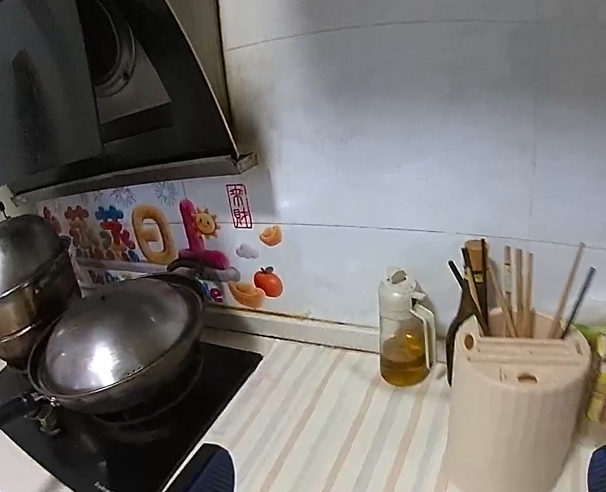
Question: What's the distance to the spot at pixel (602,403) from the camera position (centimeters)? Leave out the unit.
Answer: 41.6

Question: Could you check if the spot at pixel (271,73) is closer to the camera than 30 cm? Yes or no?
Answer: No.

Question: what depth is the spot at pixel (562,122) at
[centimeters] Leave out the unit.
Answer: 43.6

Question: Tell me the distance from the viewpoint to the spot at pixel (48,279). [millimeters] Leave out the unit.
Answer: 771

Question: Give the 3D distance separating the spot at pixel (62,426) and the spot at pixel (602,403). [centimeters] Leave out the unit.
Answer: 88.5

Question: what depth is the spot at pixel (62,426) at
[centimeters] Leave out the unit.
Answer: 66.3

